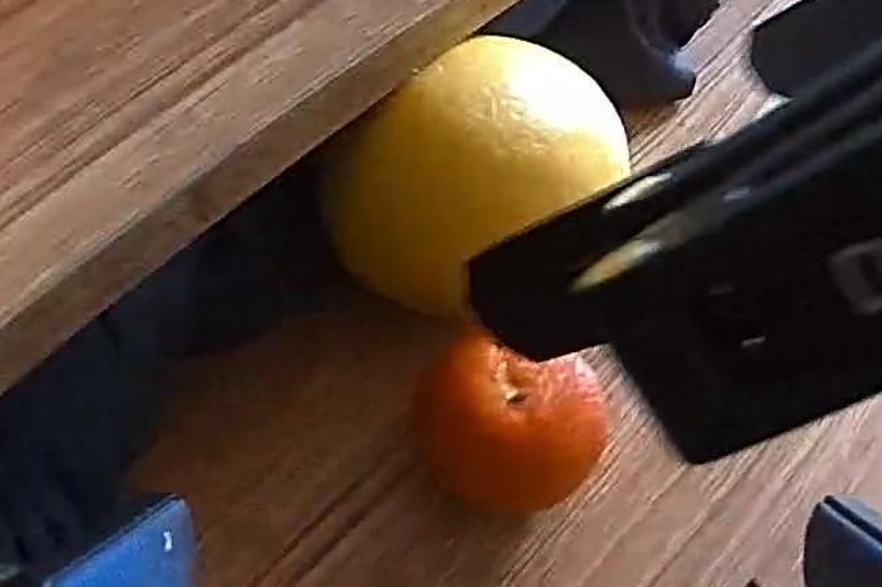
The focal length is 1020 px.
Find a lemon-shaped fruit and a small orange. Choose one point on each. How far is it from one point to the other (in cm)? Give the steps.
Lemon-shaped fruit: pixel (501, 135), depth ≈ 17.6 cm
Small orange: pixel (508, 432), depth ≈ 16.5 cm
Gap across the image ≈ 5.0 cm
Depth gap = 17.6 − 16.5 = 1.1 cm
Total distance = √(gap across the image² + depth gap²) = √(5.0² + 1.1²) = 5.1 cm
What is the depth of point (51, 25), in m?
0.16
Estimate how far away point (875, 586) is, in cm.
11.9
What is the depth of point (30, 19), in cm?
15.9
